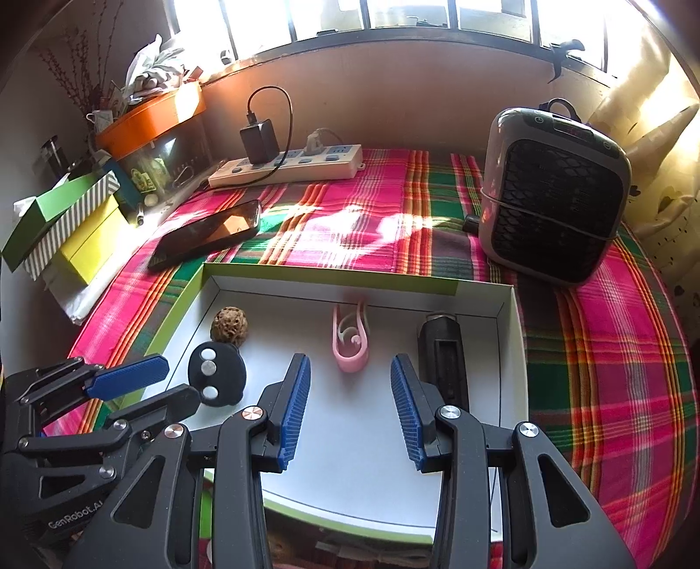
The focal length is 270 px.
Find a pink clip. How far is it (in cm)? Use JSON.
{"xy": [351, 344], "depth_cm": 16.6}
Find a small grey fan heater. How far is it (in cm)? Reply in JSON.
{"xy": [555, 190], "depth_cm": 13.1}
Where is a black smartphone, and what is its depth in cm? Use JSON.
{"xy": [222, 230], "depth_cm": 28.4}
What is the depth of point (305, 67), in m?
0.350
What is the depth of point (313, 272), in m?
0.184
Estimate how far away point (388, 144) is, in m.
0.421
